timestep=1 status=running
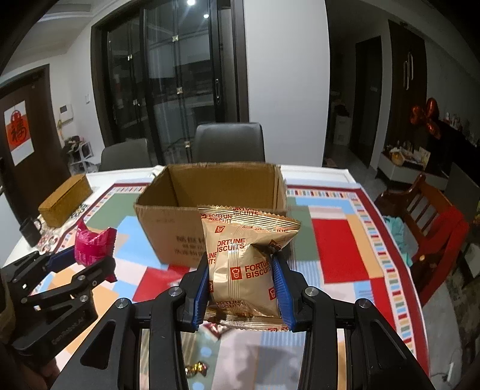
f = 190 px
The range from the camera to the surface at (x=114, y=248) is 373 mm.
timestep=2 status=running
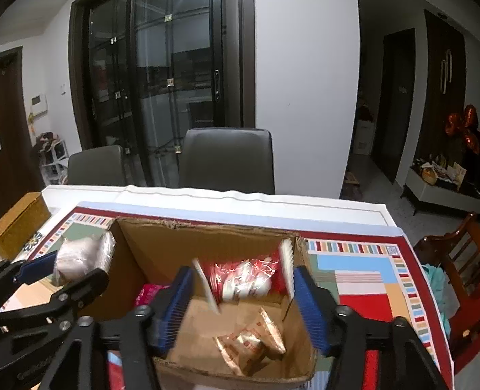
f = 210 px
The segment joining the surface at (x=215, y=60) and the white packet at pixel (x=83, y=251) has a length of 1317 mm.
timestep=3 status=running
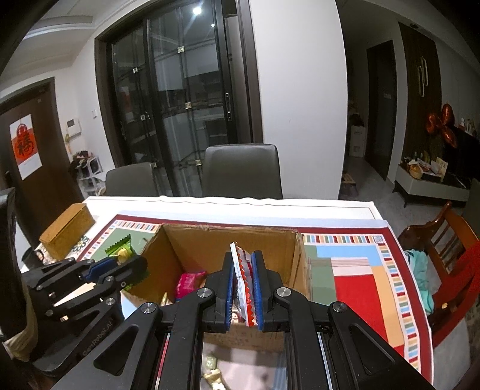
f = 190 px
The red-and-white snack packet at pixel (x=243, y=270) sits 102 mm from the camera.
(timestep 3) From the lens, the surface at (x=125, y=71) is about 1153 mm away.
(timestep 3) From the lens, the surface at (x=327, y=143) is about 1136 mm away.
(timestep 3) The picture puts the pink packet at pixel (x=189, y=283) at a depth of 313 mm.
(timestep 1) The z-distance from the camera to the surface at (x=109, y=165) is 841 mm.
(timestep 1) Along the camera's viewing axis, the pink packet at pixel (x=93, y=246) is 126 mm out.
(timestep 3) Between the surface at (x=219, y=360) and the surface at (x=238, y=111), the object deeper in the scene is the surface at (x=238, y=111).
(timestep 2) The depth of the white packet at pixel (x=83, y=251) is 119 mm.
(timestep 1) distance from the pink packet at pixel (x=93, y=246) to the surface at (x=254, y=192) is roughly 308 mm
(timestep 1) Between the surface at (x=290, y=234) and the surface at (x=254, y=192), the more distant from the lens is the surface at (x=254, y=192).
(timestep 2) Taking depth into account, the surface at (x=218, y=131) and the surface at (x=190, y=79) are 701 mm apart.
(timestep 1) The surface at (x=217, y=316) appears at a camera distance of 95 mm.
